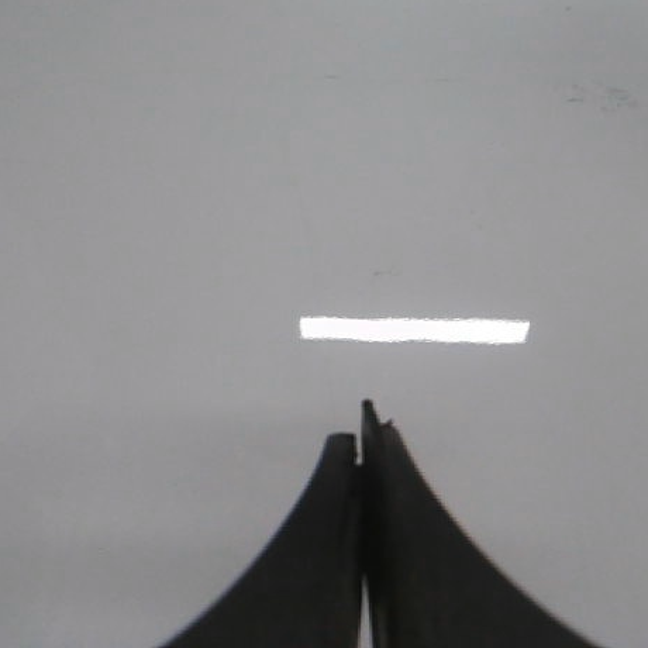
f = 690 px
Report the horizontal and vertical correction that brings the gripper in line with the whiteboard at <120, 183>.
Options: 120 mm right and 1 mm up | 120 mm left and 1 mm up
120 mm left and 1 mm up
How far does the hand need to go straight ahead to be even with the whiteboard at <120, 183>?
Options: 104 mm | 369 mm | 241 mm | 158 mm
241 mm
